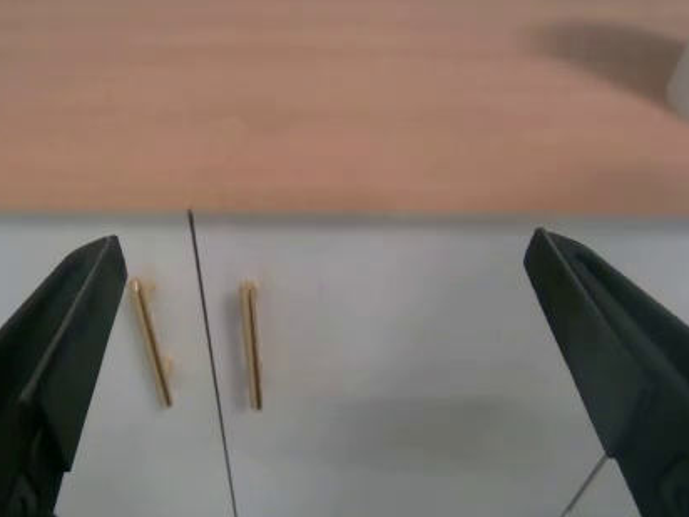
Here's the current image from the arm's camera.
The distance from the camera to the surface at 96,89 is 453 mm.
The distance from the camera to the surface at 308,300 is 419 mm.
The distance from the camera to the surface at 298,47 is 563 mm.
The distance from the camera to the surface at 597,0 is 759 mm.
